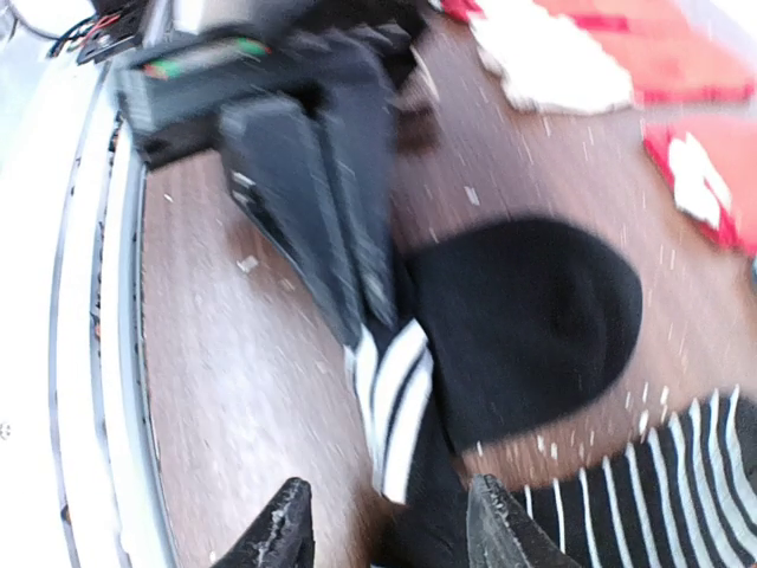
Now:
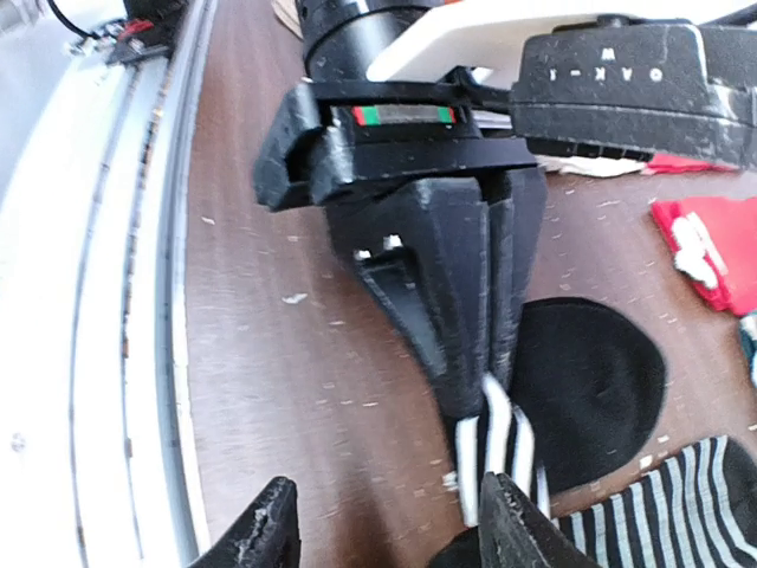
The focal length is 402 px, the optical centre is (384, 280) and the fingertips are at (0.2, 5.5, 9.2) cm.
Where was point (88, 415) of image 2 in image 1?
[67, 400]
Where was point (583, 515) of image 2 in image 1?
[560, 482]
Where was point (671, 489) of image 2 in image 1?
[673, 453]
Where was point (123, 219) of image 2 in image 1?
[94, 208]
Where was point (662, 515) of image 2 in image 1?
[663, 484]
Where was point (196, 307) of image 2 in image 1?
[161, 283]
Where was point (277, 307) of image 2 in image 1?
[232, 273]
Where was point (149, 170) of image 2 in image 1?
[116, 158]
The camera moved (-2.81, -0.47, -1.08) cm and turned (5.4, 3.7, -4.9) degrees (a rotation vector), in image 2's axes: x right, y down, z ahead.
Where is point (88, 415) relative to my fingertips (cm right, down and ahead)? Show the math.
In image 1: (67, 400)
Lens distortion: too large to triangulate
Depth by eye ≈ 13.1 cm
Right of the camera ≈ -12.5 cm
Down from the camera ≈ 5.7 cm
From the fingertips = (right, down, depth) - fingertips = (-12.5, 5.7, 13.1) - (0.2, 5.5, 9.2) = (-12.7, 0.2, 3.9) cm
If I closed now, would that point be between the fingertips? no
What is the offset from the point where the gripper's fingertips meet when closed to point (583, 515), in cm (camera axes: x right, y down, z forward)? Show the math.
In image 1: (560, 482)
Lens distortion: too large to triangulate
Depth by eye ≈ 12.5 cm
Right of the camera ≈ 7.8 cm
Down from the camera ≈ 9.1 cm
From the fingertips = (right, down, depth) - fingertips = (7.8, 9.1, 12.5) - (0.2, 5.5, 9.2) = (7.6, 3.6, 3.3) cm
If I closed now, would that point be between the fingertips? no
